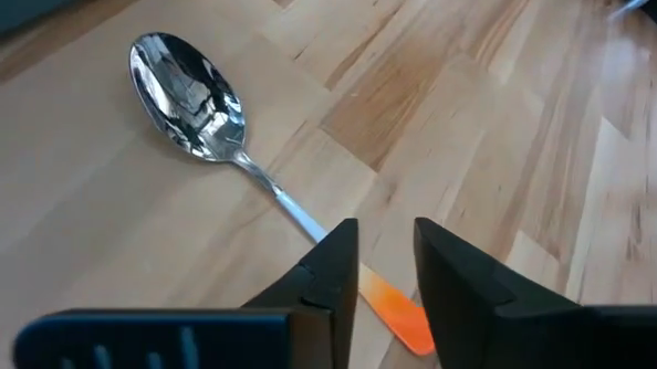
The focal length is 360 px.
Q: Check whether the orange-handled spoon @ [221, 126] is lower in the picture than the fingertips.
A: No.
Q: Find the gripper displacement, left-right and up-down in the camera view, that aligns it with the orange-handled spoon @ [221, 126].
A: Left 6.3cm / up 2.5cm.
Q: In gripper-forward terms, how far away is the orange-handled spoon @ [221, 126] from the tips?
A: 4.2cm.
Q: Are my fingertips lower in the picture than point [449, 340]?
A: No.
